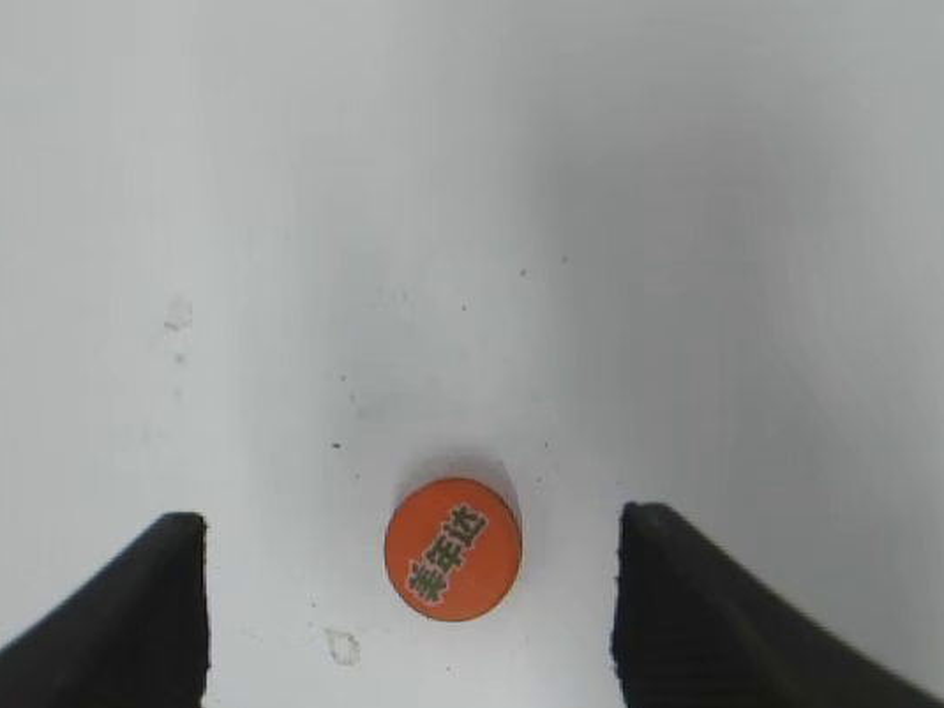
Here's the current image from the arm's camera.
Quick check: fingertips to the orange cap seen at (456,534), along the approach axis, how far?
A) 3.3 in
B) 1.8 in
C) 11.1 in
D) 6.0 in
B

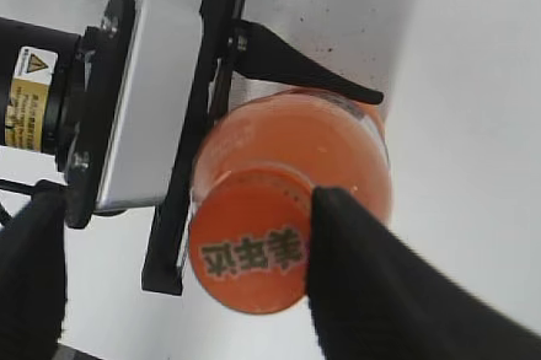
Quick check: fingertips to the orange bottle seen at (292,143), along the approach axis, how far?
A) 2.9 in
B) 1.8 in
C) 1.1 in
B

